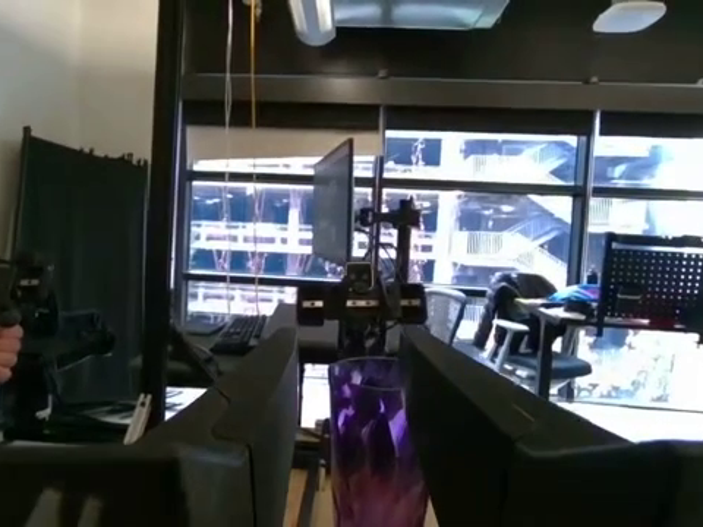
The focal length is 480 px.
Query: What planar nudge makes the fingers point straight at the purple tumbler? Report lengths in m. Round it. Number only. Positive means right and up.
Result: [0.03, -0.21]
Query: In the approach direction, what's the distance between the fingertips and the purple tumbler? Report lengths in m. Round it. Number only.
Result: 0.18
